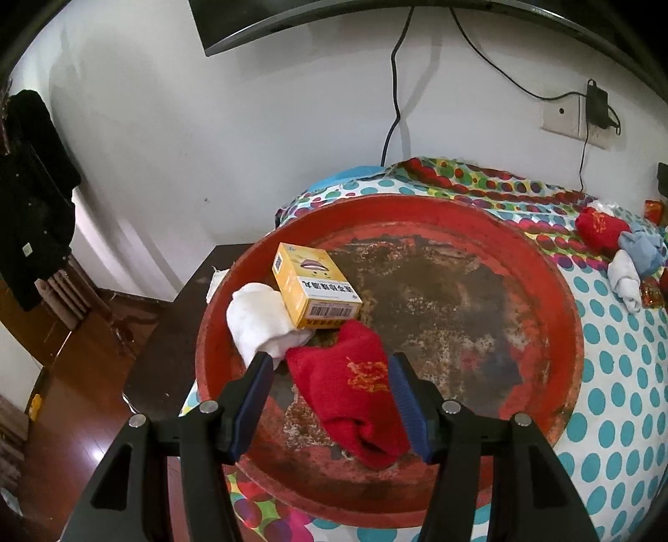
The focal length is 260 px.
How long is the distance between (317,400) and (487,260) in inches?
8.91

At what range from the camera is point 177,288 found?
1011 millimetres

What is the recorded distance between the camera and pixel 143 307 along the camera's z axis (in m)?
1.297

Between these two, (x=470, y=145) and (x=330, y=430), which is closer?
(x=330, y=430)

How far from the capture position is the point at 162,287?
106.5 cm

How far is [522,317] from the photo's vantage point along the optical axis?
18.2 centimetres

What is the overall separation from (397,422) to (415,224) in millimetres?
251

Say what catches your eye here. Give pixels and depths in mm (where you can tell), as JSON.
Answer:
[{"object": "white sock", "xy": [258, 320], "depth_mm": 186}, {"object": "red sock", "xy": [351, 392], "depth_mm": 123}, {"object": "yellow box", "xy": [310, 285], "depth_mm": 195}, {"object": "big red tray", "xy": [555, 300]}]

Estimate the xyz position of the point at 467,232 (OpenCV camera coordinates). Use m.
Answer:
(0.164, -0.066, 0.267)

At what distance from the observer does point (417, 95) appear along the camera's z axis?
0.302m

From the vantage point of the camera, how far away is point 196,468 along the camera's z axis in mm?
46

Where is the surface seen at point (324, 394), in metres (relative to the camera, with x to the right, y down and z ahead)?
(-0.003, 0.057, 0.128)

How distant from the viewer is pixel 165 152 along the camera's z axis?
0.498 metres

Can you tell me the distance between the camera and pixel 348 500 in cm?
11.8

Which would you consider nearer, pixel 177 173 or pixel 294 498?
pixel 294 498

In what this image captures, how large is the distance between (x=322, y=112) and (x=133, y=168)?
63.0 cm

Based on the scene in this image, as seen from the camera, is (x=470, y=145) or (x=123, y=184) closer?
(x=470, y=145)

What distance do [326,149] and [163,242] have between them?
0.711 metres
